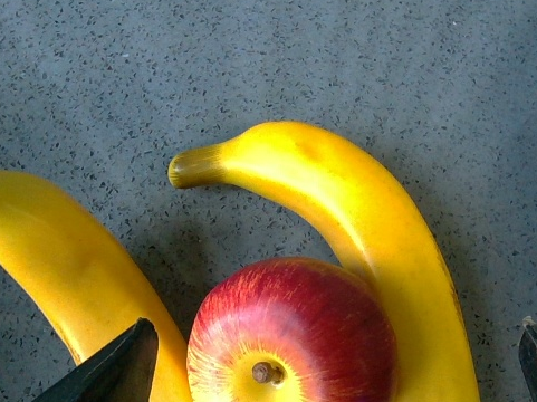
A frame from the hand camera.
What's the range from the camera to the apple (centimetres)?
About 13 cm

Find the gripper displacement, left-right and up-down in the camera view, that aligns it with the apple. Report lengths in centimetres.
Left 1 cm, then down 3 cm

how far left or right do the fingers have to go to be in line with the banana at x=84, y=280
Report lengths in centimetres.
Left 9 cm

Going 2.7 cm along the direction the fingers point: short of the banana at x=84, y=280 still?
Yes

